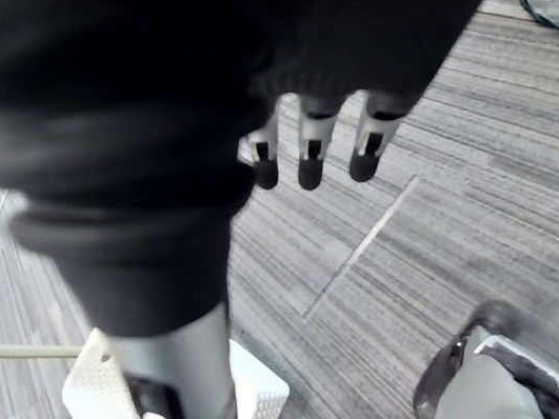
the camera and the basket at column 264, row 403 more than 800 mm apart?
A. No B. Yes

A

the depth at point column 443, row 15?
A. 65 mm B. 96 mm C. 143 mm

A

Please compare point column 320, row 65 and point column 548, row 102 and say which is nearer to the camera.
A. point column 320, row 65 B. point column 548, row 102

A

How far away does point column 419, row 243 sit from the point where this was shot?
A. 268 mm B. 486 mm C. 81 mm D. 148 mm

B

